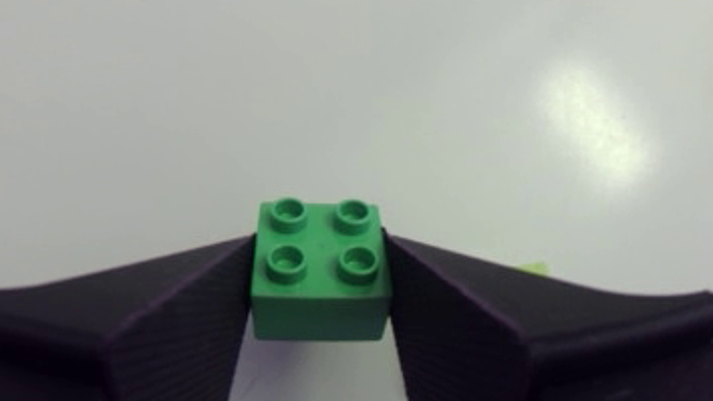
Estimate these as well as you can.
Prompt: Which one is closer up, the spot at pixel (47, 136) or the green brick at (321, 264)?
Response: The green brick at (321, 264).

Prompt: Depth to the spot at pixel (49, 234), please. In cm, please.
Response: 15 cm.

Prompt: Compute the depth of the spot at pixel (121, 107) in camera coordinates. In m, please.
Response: 0.16 m.

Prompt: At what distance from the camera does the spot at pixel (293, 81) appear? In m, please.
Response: 0.17 m.

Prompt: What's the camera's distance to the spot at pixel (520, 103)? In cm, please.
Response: 17 cm.

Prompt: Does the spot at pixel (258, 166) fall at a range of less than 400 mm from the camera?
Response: Yes.

